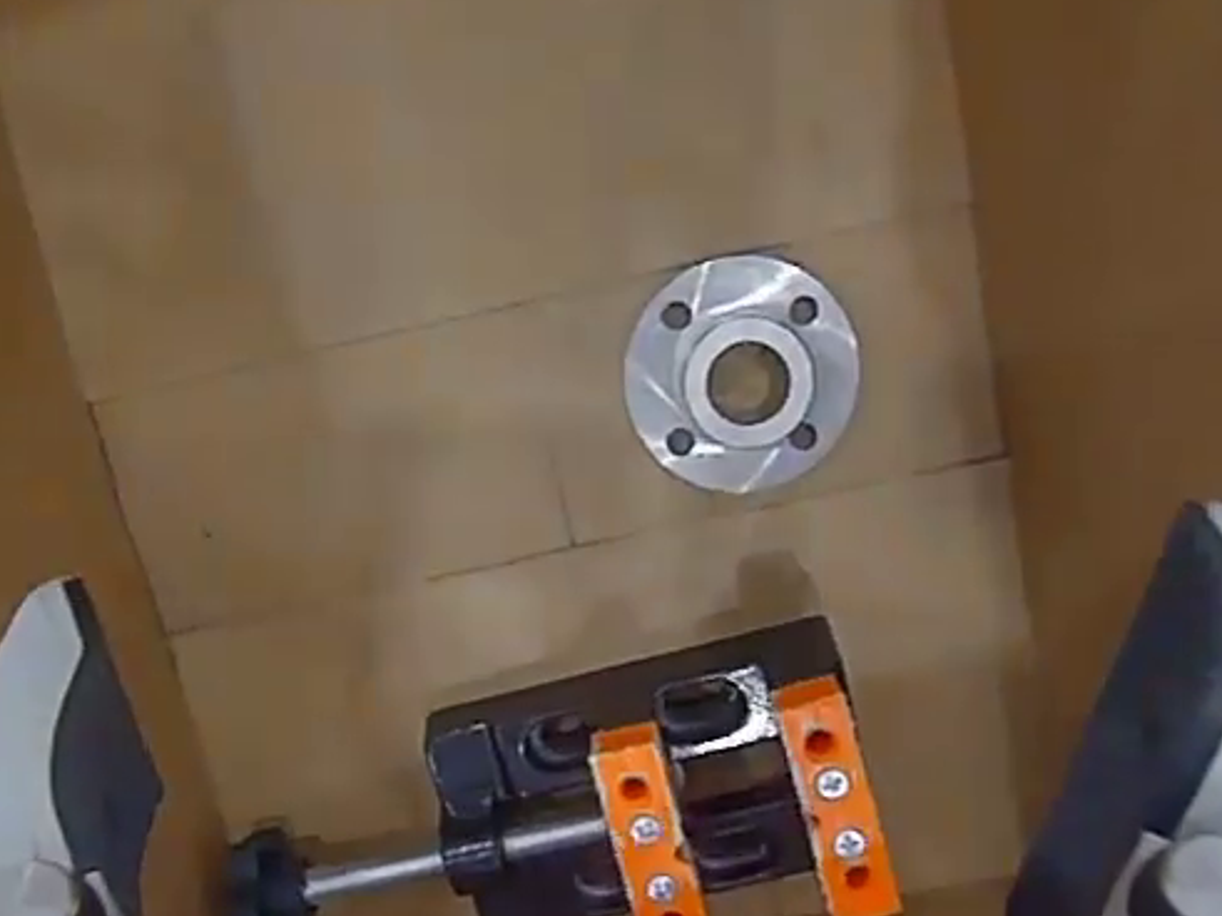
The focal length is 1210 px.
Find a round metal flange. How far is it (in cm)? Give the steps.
Position in the image: (740, 364)
Edge pixels: (741, 255), (741, 494)
Span in pixels = 494 − 255 = 239 px
Physical span ≈ 5.7 cm
Depth = focal length × physical span / span in pixels = 1210 × 5.7 / 239 = 28.9 cm
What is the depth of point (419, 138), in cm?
28.1
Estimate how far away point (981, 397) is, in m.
0.292
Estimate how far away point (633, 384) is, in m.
0.288
